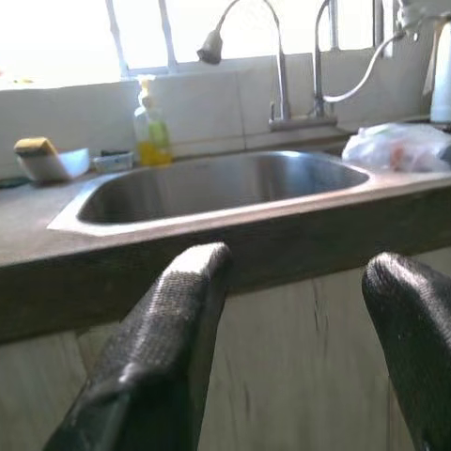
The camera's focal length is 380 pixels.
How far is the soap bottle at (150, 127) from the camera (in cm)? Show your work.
Actual size: about 18.7 cm
Endpoints: (143, 78), (156, 164)
Apparent size = sqrt((156 - 143)^2 + (164 - 78)^2) = 87 px
Depth = focal length * actual size / apparent size = 380 * 18.7 / 87 = 81.7 cm
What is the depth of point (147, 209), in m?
0.862
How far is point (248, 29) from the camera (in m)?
0.990
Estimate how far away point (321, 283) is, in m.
0.485
